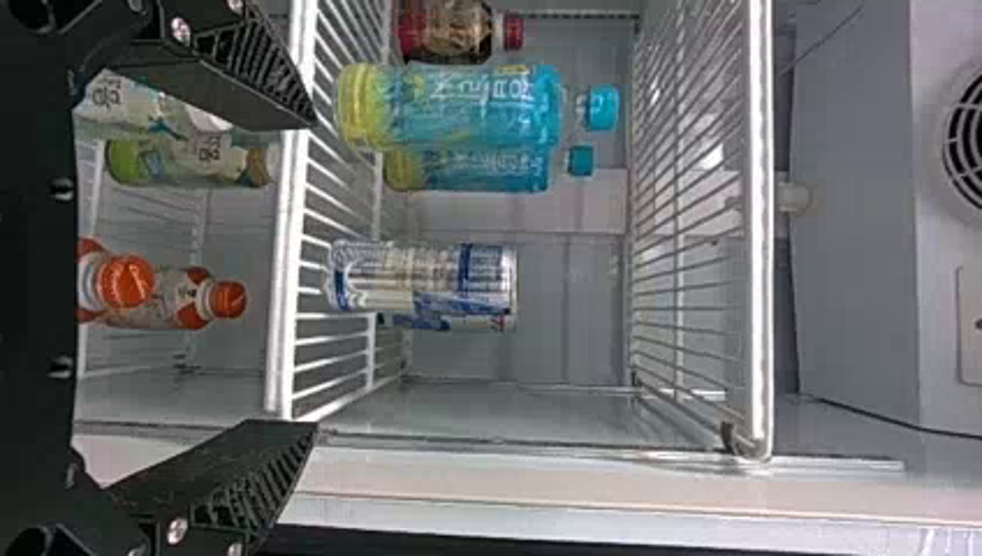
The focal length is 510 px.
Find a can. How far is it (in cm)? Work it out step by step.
Position in the image: (418, 279)
Edge pixels: (327, 276), (515, 280)
Apparent span = sqrt((515 - 327)**2 + (280 - 276)**2) = 188 px
Real span ~ 13.1 cm
Distance = focal length * real span / apparent span = 510 * 13.1 / 188 = 35.5 cm
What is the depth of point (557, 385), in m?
0.60
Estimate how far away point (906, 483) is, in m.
0.28
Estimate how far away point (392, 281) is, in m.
0.35
